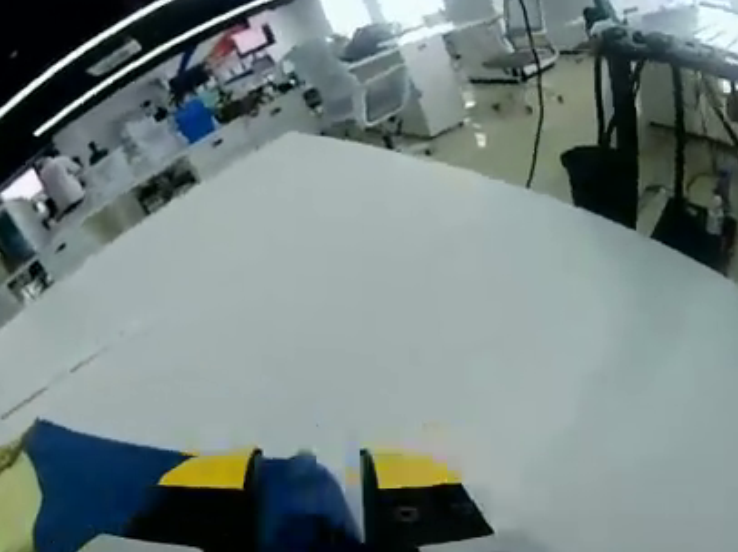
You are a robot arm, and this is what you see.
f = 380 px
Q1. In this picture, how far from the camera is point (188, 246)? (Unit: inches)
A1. Somewhere near 22.4 inches.

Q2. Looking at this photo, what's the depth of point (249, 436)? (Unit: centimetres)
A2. Approximately 23.0 centimetres.

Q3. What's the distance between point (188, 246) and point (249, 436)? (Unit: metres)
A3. Straight line: 0.429 metres.

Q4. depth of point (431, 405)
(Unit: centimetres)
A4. I'd say 20.8 centimetres.

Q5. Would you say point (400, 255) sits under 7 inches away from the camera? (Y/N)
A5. N

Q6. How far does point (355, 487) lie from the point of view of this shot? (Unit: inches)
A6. Somewhere near 7.1 inches.

